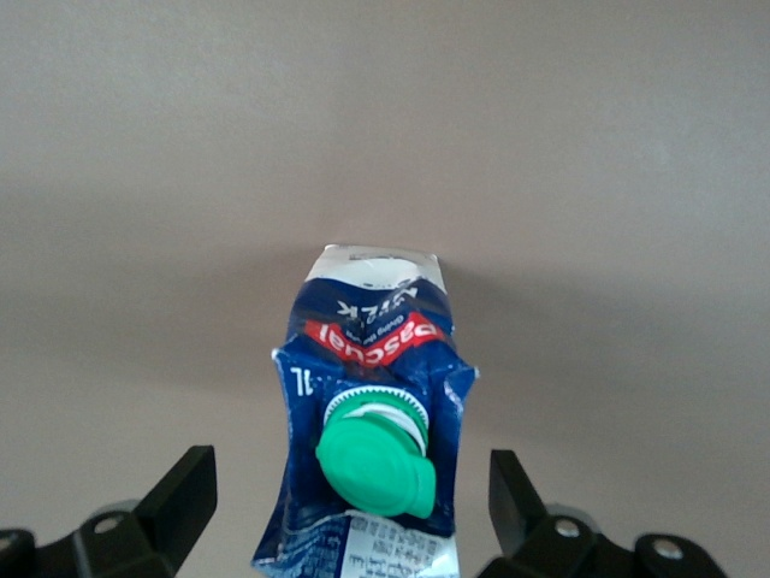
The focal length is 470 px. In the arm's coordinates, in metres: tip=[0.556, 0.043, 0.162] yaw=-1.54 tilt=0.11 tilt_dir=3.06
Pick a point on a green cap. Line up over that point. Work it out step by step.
Green cap: at (369, 452)
Spot straight below the gripper: (357, 460)
Gap right in the picture ~ 0.007 m
Gap up in the picture ~ 0.024 m
Picture right, in the arm's axes = (cos(yaw), sin(yaw)) = (cos(-1.54), sin(-1.54)) = (0.031, -1.000)
Picture up, in the arm's axes = (-sin(yaw), cos(yaw)) = (1.000, 0.031)
Move = gap right * picture right + gap up * picture up = 0.007 * (0.031, -1.000) + 0.024 * (1.000, 0.031) = (0.024, -0.006) m
Target = tip + move = (0.556, 0.043) + (0.024, -0.006) = (0.580, 0.037) m
Distance to move = sqrt(0.024**2 + (-0.006)**2) = 0.025 m
Lined up already (within 0.02 m)? 0.025 >= 0.02, so no
